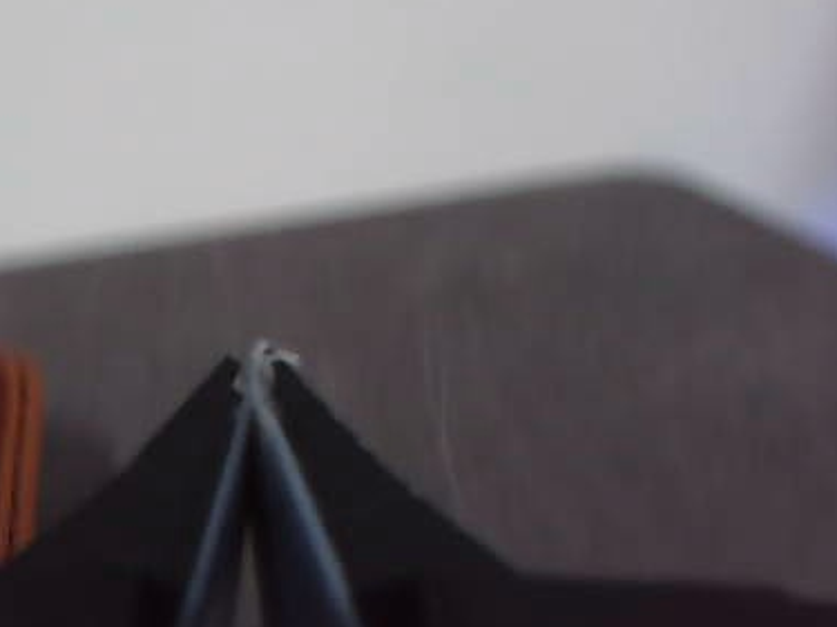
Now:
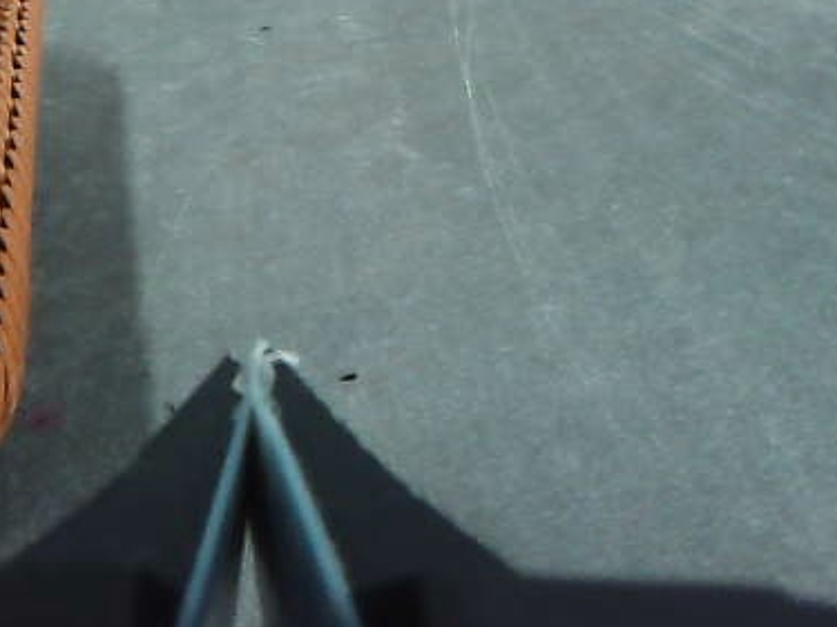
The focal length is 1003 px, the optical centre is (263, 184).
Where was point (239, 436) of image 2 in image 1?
on the gripper
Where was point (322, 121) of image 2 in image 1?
hidden
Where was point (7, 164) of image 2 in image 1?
hidden
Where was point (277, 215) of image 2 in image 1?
hidden
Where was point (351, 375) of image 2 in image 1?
out of view
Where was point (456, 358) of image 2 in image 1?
out of view
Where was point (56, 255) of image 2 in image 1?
out of view
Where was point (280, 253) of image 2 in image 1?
out of view
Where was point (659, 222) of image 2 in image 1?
hidden
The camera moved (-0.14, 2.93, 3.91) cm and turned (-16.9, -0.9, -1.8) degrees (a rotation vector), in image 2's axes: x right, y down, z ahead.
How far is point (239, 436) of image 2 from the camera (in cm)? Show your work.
In image 1: it moves with the camera, so can't triangulate
Depth by eye ~ 10.5 cm
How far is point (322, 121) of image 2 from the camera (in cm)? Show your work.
In image 1: hidden, so can't triangulate
Depth by eye ~ 41.4 cm
